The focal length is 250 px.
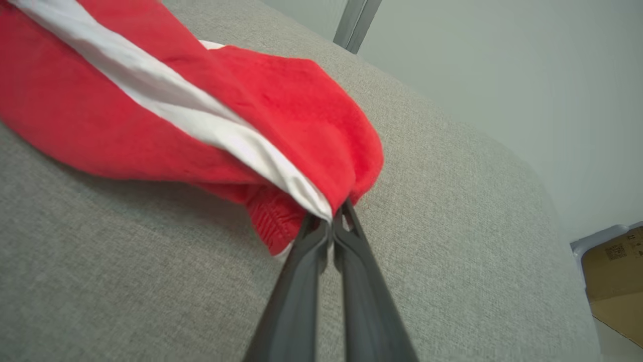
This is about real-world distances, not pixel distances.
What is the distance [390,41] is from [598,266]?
0.952 meters

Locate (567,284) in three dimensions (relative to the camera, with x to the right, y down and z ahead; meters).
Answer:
(0.242, 0.103, 0.233)

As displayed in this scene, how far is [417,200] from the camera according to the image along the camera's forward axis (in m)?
0.212

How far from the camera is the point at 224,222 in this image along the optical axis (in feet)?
0.479

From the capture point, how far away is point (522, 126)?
0.571 meters

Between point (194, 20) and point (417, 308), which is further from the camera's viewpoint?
point (194, 20)

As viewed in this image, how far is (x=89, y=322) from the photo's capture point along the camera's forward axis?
4.21 inches

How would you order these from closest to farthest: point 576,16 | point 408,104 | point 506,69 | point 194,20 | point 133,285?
point 133,285 → point 194,20 → point 408,104 → point 576,16 → point 506,69

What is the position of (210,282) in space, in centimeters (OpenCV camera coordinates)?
(-5.8, 5.4, 12.9)

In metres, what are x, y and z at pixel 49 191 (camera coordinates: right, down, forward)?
(-0.144, 0.006, 0.124)

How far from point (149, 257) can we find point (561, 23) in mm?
669

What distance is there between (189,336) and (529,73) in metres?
0.683

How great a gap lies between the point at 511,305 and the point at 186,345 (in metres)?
0.226

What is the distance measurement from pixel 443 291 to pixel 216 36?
293 millimetres

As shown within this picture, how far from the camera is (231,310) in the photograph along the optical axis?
126mm

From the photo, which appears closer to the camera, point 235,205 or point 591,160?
point 235,205

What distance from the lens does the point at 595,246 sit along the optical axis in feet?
2.496

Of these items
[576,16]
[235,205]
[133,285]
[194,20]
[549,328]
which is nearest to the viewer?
[133,285]

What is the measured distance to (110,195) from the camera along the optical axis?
5.27 inches

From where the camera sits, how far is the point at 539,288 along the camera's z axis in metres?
0.211

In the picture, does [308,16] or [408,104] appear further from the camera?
[308,16]

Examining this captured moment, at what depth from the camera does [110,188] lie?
0.136 meters

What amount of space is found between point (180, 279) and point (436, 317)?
15.7 cm
